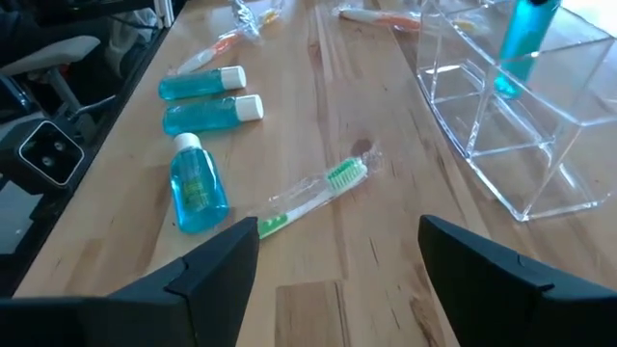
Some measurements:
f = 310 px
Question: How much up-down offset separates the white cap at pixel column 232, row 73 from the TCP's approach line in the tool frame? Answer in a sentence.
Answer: In the gripper frame, the vertical correction needed to align with the white cap at pixel column 232, row 73 is 3.8 cm up.

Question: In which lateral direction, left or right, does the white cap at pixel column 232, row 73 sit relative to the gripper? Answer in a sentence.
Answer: The side of the gripper that the white cap at pixel column 232, row 73 is on is the left.

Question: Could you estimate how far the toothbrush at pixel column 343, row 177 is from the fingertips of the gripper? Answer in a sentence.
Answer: The separation between the fingertips and the toothbrush at pixel column 343, row 177 measures 10.7 cm.

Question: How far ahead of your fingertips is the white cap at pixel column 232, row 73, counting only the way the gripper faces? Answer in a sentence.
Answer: The gripper's remaining advance to be level with the white cap at pixel column 232, row 73 is 24.4 cm.

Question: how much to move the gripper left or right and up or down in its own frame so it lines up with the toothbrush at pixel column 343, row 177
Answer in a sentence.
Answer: The in-plane displacement from the gripper axis to the toothbrush at pixel column 343, row 177 amounts to 0.9 cm right and 2.3 cm down.

